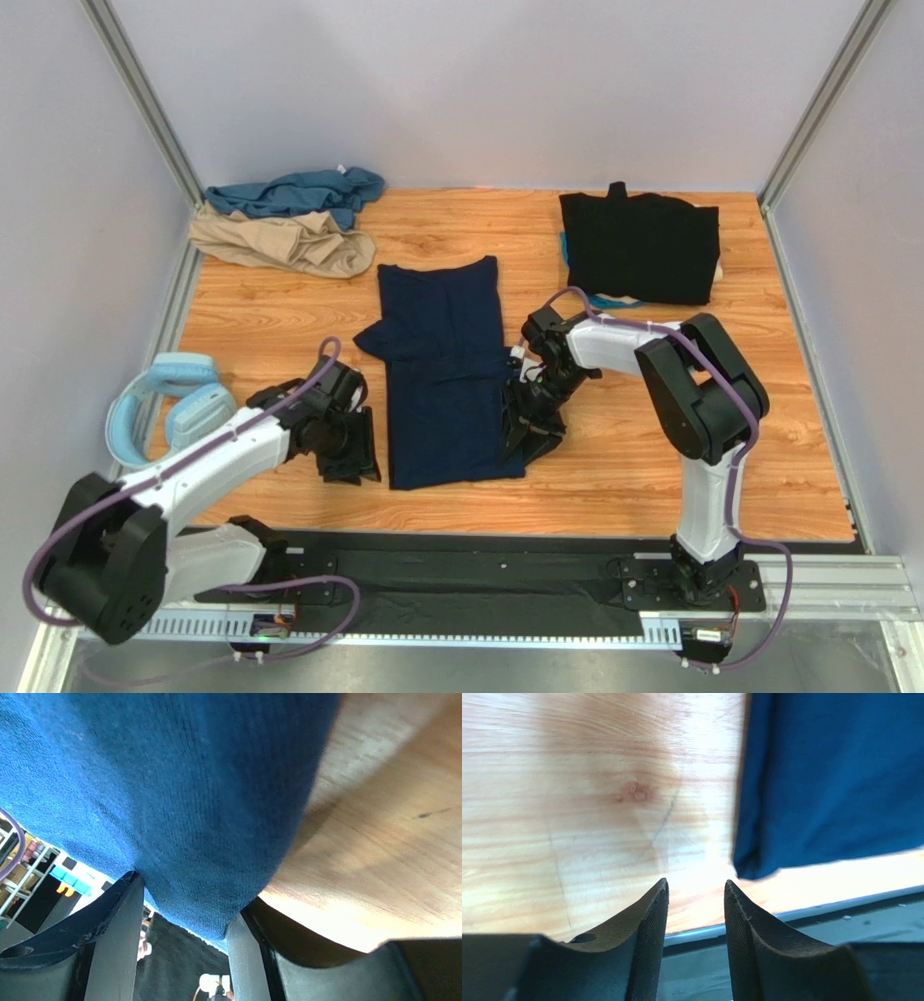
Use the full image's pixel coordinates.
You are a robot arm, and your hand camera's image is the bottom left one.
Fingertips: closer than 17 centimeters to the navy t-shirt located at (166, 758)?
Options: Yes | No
Yes
